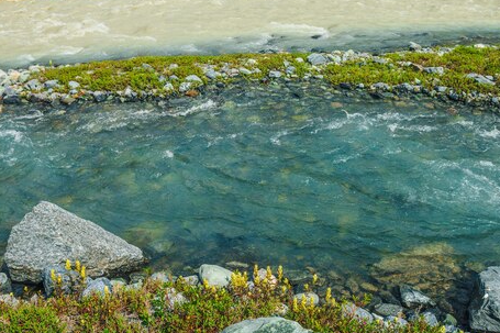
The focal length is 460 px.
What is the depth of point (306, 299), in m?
6.855
